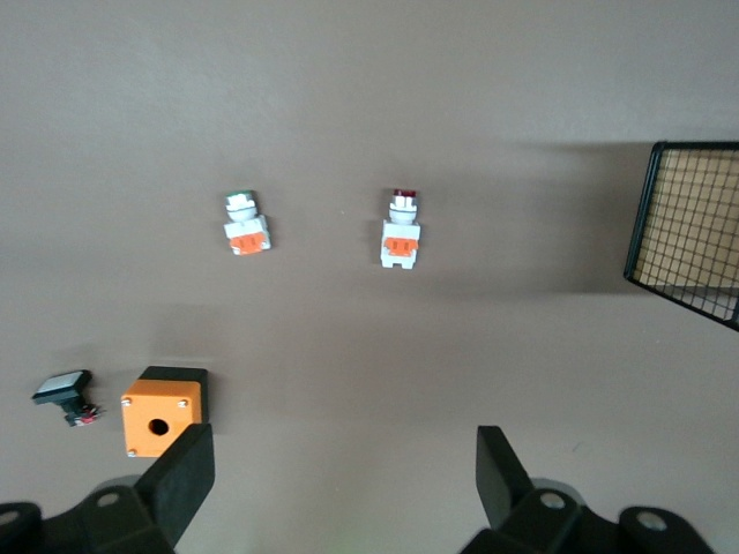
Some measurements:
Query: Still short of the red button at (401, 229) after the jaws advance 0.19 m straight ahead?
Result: Yes.
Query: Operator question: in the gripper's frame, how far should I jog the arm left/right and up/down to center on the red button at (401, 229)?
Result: Shift 3.9 cm right and 9.0 cm up.
